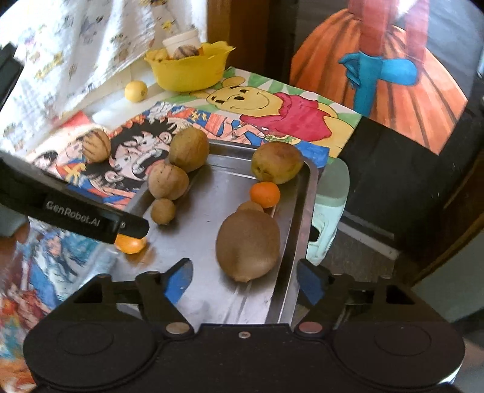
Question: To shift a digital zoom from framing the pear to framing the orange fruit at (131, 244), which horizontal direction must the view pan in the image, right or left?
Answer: left

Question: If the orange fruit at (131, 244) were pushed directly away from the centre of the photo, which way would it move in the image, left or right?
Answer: left

